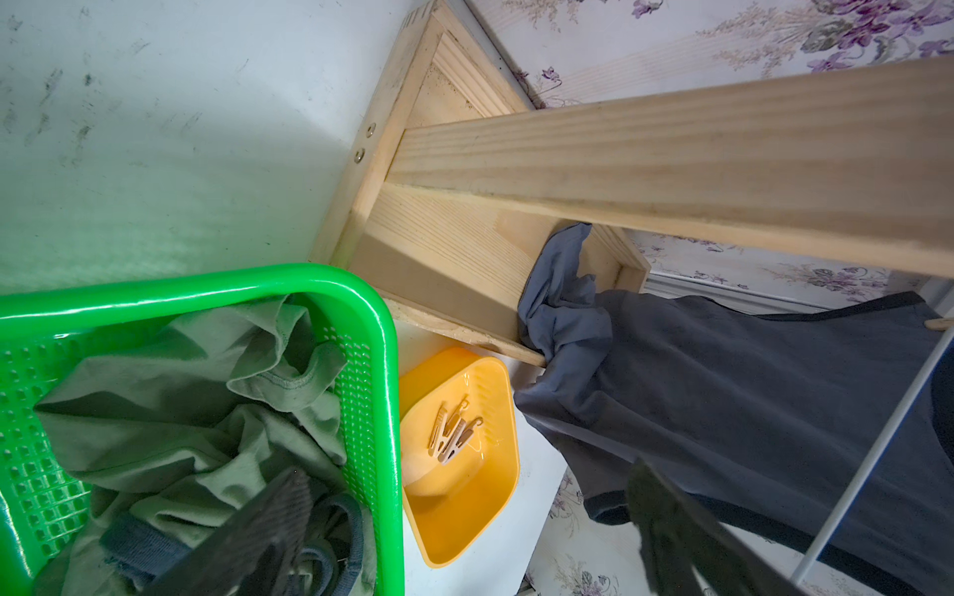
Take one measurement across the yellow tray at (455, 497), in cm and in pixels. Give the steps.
Physical size ≈ 25.4 cm
Opposite edges: (454, 347), (464, 550)
Apparent size = √((464 − 454)² + (550 − 347)²) = 203 px
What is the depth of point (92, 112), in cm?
19.7
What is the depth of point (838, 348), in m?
0.334
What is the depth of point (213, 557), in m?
0.064
